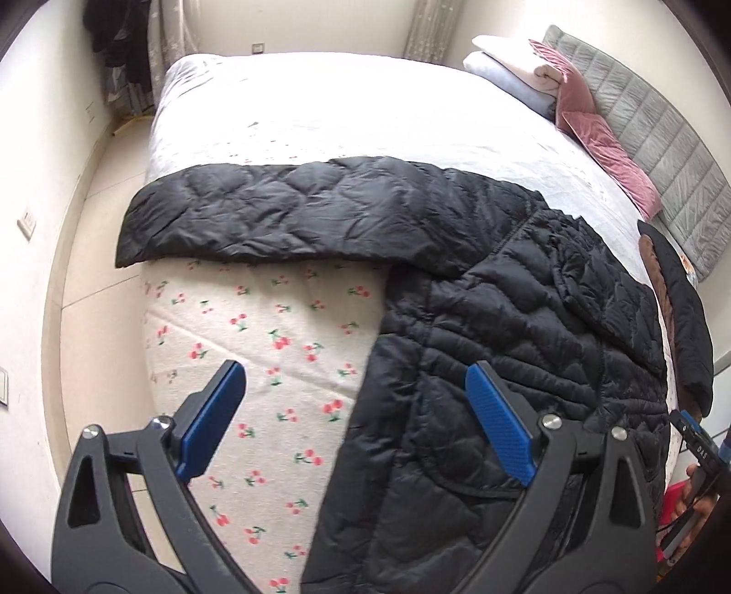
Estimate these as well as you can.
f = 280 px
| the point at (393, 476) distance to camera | 153 mm. |
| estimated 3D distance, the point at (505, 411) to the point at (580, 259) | 353 mm. |
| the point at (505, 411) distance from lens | 82 mm. |
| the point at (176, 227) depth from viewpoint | 226 mm. |
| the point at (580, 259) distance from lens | 300 mm. |
